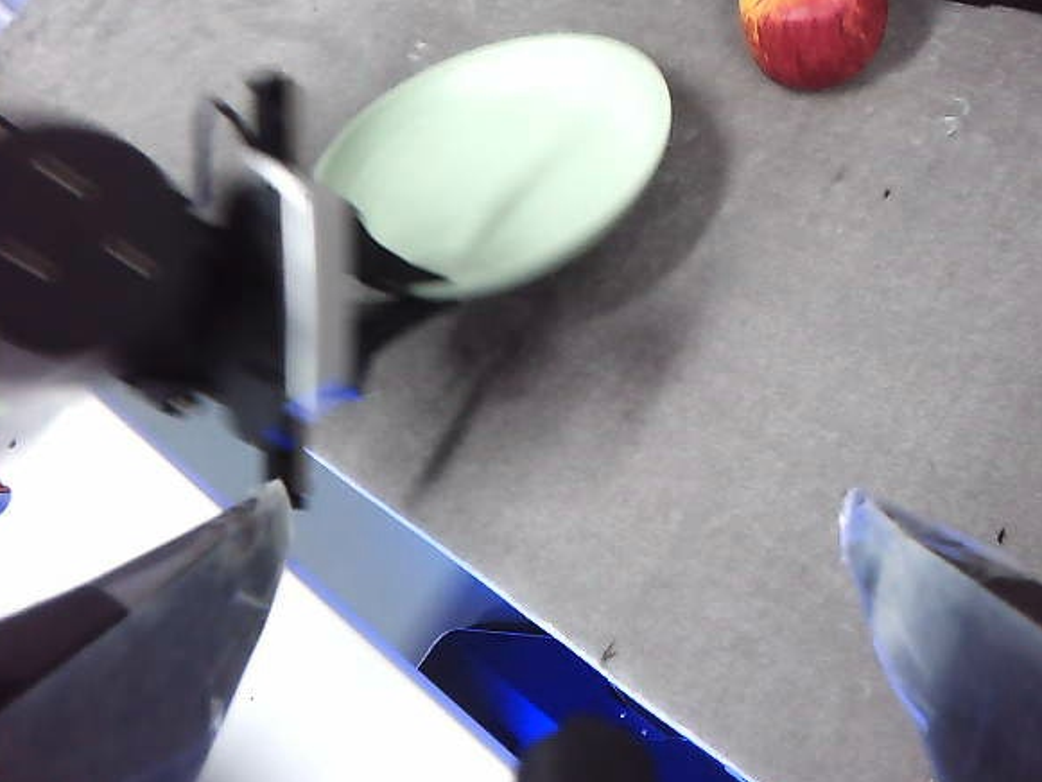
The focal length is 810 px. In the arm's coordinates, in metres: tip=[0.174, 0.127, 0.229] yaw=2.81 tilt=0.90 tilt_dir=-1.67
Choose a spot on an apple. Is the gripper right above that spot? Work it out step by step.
Apple: at (813, 4)
Where the gripper would land: (721, 679)
Gap right in the image ≈ 0.073 m
Gap up in the image ≈ 0.275 m
Image right, in the arm's axes = (cos(yaw), sin(yaw)) = (cos(2.81), sin(2.81)) = (-0.946, 0.326)
Image up, in the arm's axes = (-sin(yaw), cos(yaw)) = (-0.326, -0.946)
Move = gap right × image right + gap up × image up = 0.073 × (-0.946, 0.326) + 0.275 × (-0.326, -0.946) = (-0.159, -0.236) m
Goal = tip + move = (0.174, 0.127) + (-0.159, -0.236) = (0.015, -0.109) m
Length of the move = √((-0.159)² + (-0.236)²) = 0.285 m
Lined up (within 0.02 m)? 0.285 ≥ 0.02, so no
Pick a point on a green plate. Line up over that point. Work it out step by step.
Green plate: at (506, 151)
Where the gripper would land: (721, 679)
Gap right in the image ≈ -0.097 m
Gap up in the image ≈ 0.281 m
Image right, in the arm's axes = (cos(yaw), sin(yaw)) = (cos(2.81), sin(2.81)) = (-0.946, 0.326)
Image up, in the arm's axes = (-sin(yaw), cos(yaw)) = (-0.326, -0.946)
Move = gap right × image right + gap up × image up = -0.097 × (-0.946, 0.326) + 0.281 × (-0.326, -0.946) = (0.000, -0.297) m
Goal = tip + move = (0.174, 0.127) + (0.000, -0.297) = (0.174, -0.170) m
Length of the move = √(0.000² + (-0.297)²) = 0.297 m
Lined up to begin with (within 0.02 m)? 0.297 ≥ 0.02, so no
